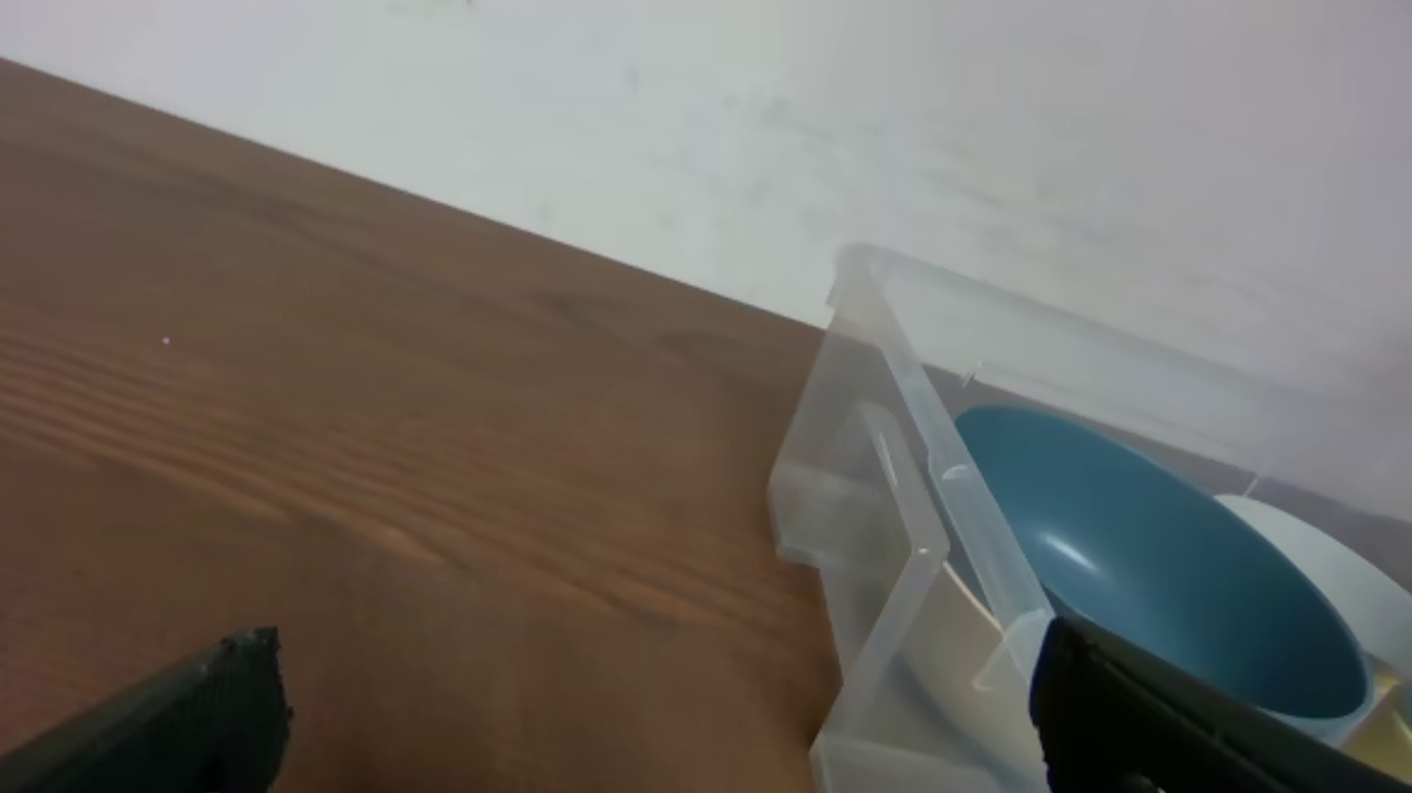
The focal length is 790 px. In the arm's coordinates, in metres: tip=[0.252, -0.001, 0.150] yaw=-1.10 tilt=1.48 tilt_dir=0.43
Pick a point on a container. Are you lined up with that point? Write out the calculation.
Container: at (941, 346)
Spot straight below the gripper: below the image
Offset right in the image ≈ 0.184 m
Offset up in the image ≈ 0.291 m
Image right, in the arm's axes = (cos(yaw), sin(yaw)) = (cos(-1.10), sin(-1.10)) = (0.454, -0.891)
Image up, in the arm's axes = (-sin(yaw), cos(yaw)) = (0.891, 0.454)
Move = offset right × image right + offset up × image up = 0.184 × (0.454, -0.891) + 0.291 × (0.891, 0.454) = (0.343, -0.032) m
Goal = tip + move = (0.252, -0.001) + (0.343, -0.032) = (0.595, -0.033) m
Length of the move = √(0.343² + (-0.032)²) = 0.344 m
Lined up (within 0.02 m)? 0.344 ≥ 0.02, so no
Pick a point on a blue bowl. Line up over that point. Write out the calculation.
Blue bowl: at (1152, 562)
Spot straight below the gripper: below the image
Offset right in the image ≈ 0.285 m
Offset up in the image ≈ 0.203 m
Image right, in the arm's axes = (cos(yaw), sin(yaw)) = (cos(-1.10), sin(-1.10)) = (0.454, -0.891)
Image up, in the arm's axes = (-sin(yaw), cos(yaw)) = (0.891, 0.454)
Move = offset right × image right + offset up × image up = 0.285 × (0.454, -0.891) + 0.203 × (0.891, 0.454) = (0.310, -0.162) m
Goal = tip + move = (0.252, -0.001) + (0.310, -0.162) = (0.562, -0.163) m
Length of the move = √(0.310² + (-0.162)²) = 0.350 m
Lined up to begin with (within 0.02 m)? 0.350 ≥ 0.02, so no
